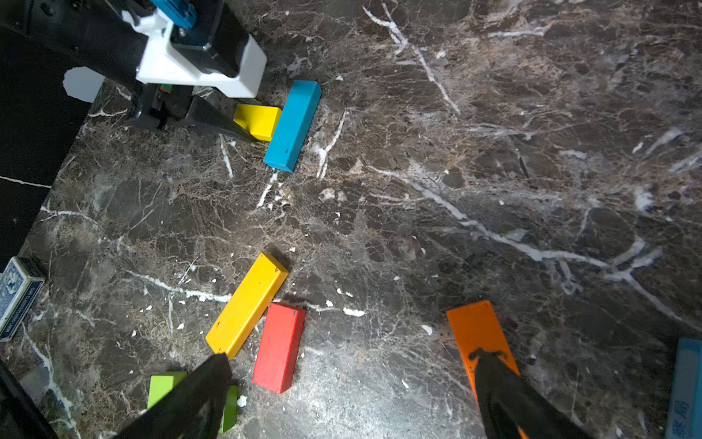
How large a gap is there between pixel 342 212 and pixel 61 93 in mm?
566

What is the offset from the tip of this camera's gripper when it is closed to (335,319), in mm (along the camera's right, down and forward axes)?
(-11, 23, 111)

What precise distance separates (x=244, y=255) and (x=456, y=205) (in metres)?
0.20

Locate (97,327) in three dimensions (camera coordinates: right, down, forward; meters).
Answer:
(-0.302, 0.114, 0.296)

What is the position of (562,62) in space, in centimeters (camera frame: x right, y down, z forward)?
(17.0, -12.1, 19.4)

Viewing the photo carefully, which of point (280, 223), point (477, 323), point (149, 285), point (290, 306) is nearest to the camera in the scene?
point (477, 323)

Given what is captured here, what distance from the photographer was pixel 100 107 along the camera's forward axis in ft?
1.35

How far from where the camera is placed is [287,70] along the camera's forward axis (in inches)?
11.40

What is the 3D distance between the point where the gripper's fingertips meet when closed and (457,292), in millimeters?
118

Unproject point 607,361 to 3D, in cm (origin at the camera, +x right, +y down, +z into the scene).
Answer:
(15.7, 7.6, 14.8)

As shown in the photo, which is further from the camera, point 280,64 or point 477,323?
point 280,64

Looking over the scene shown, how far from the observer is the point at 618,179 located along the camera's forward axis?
0.17m

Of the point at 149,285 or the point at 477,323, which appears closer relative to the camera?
the point at 477,323

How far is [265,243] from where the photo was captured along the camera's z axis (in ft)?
0.81

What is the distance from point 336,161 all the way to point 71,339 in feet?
1.27

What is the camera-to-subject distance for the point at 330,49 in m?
0.28

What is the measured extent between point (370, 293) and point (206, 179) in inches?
9.12

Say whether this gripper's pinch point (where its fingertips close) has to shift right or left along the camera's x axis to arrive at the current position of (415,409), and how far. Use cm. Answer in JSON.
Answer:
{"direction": "right", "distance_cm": 4.7}

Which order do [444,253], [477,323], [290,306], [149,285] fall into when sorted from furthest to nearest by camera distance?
[149,285]
[290,306]
[444,253]
[477,323]

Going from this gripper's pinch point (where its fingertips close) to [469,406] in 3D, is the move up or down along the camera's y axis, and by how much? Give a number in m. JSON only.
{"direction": "down", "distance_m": 0.062}

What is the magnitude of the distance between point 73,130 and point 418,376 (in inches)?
26.04

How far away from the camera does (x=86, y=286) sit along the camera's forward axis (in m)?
0.32

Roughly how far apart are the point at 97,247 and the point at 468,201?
455 mm

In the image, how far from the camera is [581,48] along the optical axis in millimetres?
192

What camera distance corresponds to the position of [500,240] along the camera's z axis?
18.1 cm

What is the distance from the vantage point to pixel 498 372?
7.9cm
